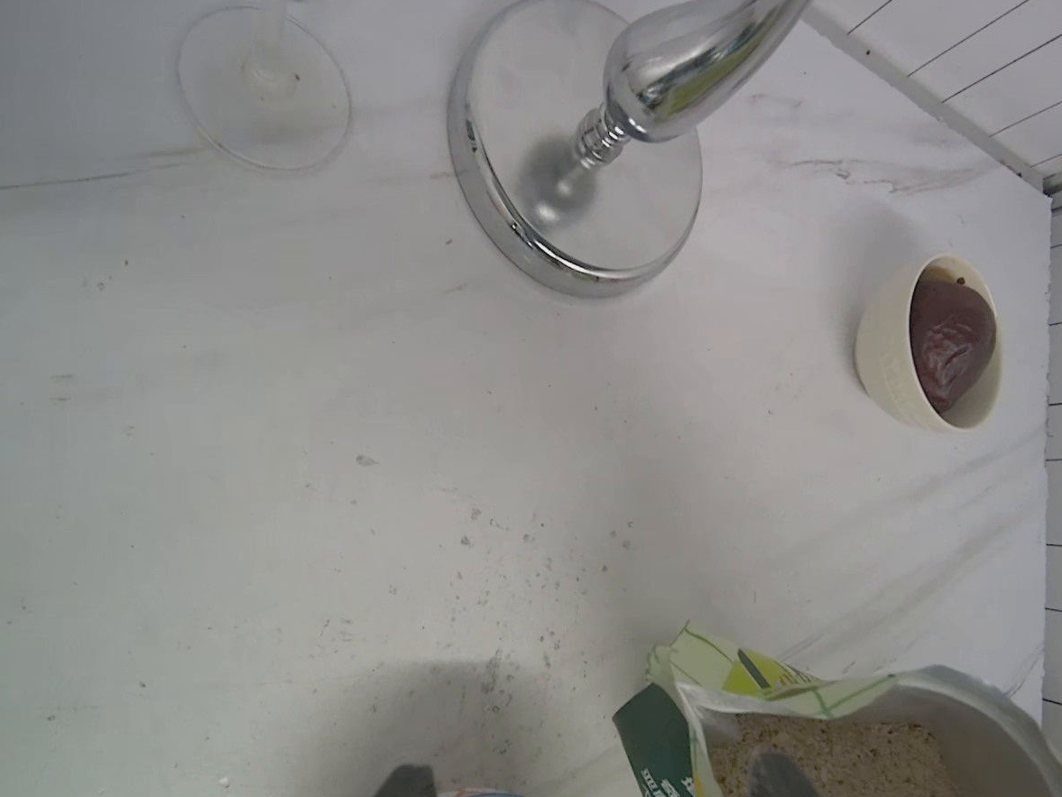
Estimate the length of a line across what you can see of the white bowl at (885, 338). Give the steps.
Actual size ≈ 11.0 cm
Opposite edges: (928, 258), (928, 429)
Size in pixels = 429 - 258 = 171 px
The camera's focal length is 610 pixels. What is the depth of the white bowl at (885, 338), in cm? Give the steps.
Distance from the camera = focal length * actual size / size in pixels = 610 * 11.0 / 171 = 39.2 cm
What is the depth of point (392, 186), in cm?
28.7
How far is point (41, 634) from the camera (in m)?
0.218
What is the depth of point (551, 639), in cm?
31.4
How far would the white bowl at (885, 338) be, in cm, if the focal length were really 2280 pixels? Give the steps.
Distance from the camera = focal length * actual size / size in pixels = 2280 * 11.0 / 171 = 146.7 cm
